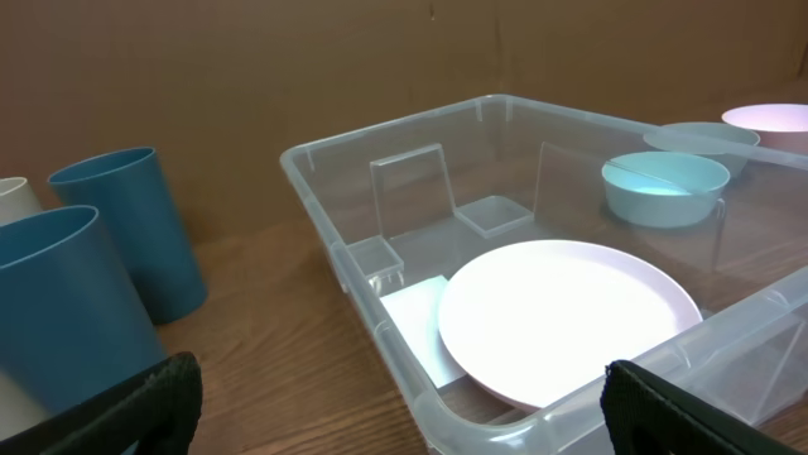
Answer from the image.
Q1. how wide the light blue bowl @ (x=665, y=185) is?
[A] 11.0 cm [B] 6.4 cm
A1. B

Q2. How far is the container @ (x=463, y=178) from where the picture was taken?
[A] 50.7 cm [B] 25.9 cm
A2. A

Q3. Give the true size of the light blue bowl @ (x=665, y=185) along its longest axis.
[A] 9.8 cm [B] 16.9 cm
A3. A

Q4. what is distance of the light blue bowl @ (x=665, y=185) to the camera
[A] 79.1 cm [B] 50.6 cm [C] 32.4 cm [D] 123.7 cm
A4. C

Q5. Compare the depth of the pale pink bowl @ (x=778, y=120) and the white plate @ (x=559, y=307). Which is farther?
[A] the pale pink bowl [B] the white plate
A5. A

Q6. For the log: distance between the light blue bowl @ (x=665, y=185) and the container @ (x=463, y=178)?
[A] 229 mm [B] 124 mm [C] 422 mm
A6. A

